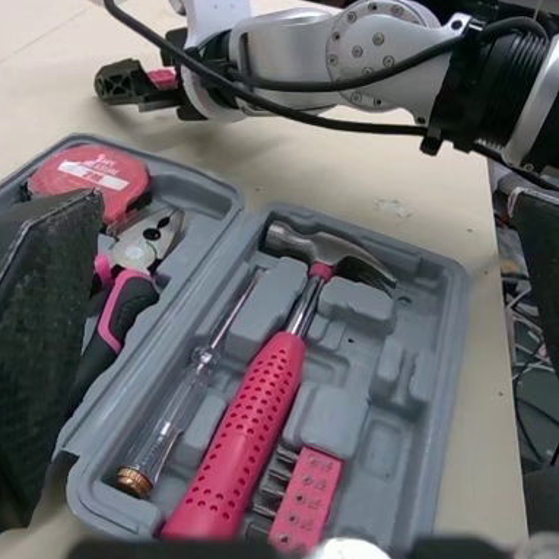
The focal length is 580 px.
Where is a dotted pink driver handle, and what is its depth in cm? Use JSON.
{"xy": [209, 513], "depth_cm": 18.5}
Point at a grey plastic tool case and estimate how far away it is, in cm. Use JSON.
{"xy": [374, 400], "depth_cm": 24.4}
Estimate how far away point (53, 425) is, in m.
0.076
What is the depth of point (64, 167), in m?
0.319
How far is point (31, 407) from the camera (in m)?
0.069
